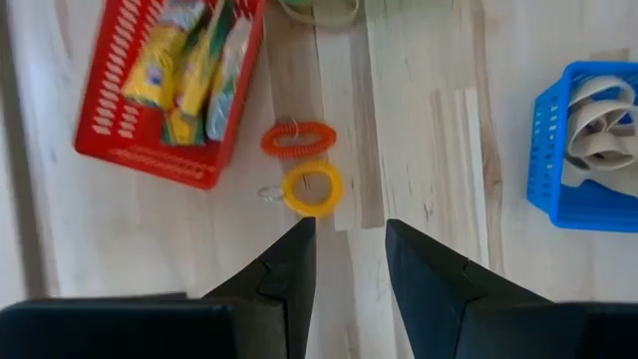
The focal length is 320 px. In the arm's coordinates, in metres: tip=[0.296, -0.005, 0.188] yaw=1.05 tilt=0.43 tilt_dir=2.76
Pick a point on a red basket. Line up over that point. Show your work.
Red basket: at (118, 136)
Where the gripper would land: (346, 219)
Error right in the picture ≈ -0.192 m
Error up in the picture ≈ 0.071 m
Picture right, in the arm's axes = (cos(yaw), sin(yaw)) = (cos(1.05), sin(1.05)) = (0.498, 0.867)
Picture up, in the arm's axes = (-sin(yaw), cos(yaw)) = (-0.867, 0.498)
Move = error right · picture right + error up · picture up = -0.192 · (0.498, 0.867) + 0.071 · (-0.867, 0.498) = (-0.157, -0.131) m
Target = tip + move = (0.296, -0.005) + (-0.157, -0.131) = (0.139, -0.136) m
Length of the move = √((-0.157)² + (-0.131)²) = 0.204 m
Already lined up (within 0.02 m)? 0.204 ≥ 0.02, so no
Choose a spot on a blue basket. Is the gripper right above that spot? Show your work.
Blue basket: at (585, 207)
Where the gripper would land: (346, 219)
Error right in the picture ≈ 0.197 m
Error up in the picture ≈ 0.010 m
Picture right, in the arm's axes = (cos(yaw), sin(yaw)) = (cos(1.05), sin(1.05)) = (0.498, 0.867)
Picture up, in the arm's axes = (-sin(yaw), cos(yaw)) = (-0.867, 0.498)
Move = error right · picture right + error up · picture up = 0.197 · (0.498, 0.867) + 0.010 · (-0.867, 0.498) = (0.089, 0.176) m
Target = tip + move = (0.296, -0.005) + (0.089, 0.176) = (0.385, 0.171) m
Length of the move = √(0.089² + 0.176²) = 0.197 m
Lined up (within 0.02 m)? 0.197 ≥ 0.02, so no
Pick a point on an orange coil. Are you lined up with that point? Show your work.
Orange coil: at (302, 129)
Where the gripper would land: (346, 219)
Error right in the picture ≈ -0.036 m
Error up in the picture ≈ 0.077 m
Picture right, in the arm's axes = (cos(yaw), sin(yaw)) = (cos(1.05), sin(1.05)) = (0.498, 0.867)
Picture up, in the arm's axes = (-sin(yaw), cos(yaw)) = (-0.867, 0.498)
Move = error right · picture right + error up · picture up = -0.036 · (0.498, 0.867) + 0.077 · (-0.867, 0.498) = (-0.085, 0.007) m
Target = tip + move = (0.296, -0.005) + (-0.085, 0.007) = (0.211, 0.002) m
Length of the move = √((-0.085)² + 0.007²) = 0.085 m
Lined up (within 0.02 m)? 0.085 ≥ 0.02, so no
